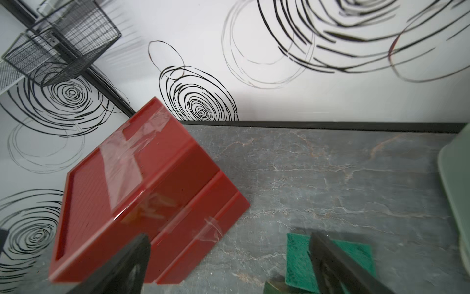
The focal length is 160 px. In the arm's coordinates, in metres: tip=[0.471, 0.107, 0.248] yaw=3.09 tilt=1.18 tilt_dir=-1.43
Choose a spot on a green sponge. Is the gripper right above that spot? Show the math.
Green sponge: at (301, 279)
Where the gripper would land: (293, 270)
Gap right in the image: about 0.009 m
Gap up in the image: about -0.011 m
Image right, in the arm's axes = (cos(yaw), sin(yaw)) = (cos(3.09), sin(3.09)) = (-0.999, 0.052)
Image up, in the arm's axes = (-sin(yaw), cos(yaw)) = (-0.052, -0.999)
Move = gap right * image right + gap up * image up = 0.009 * (-0.999, 0.052) + (-0.011) * (-0.052, -0.999) = (-0.008, 0.011) m
Goal = tip + move = (0.471, 0.107) + (-0.008, 0.011) = (0.463, 0.118) m
Distance to move = sqrt((-0.008)^2 + 0.011^2) = 0.014 m
Lined up (within 0.02 m)? 0.014 < 0.02, so yes
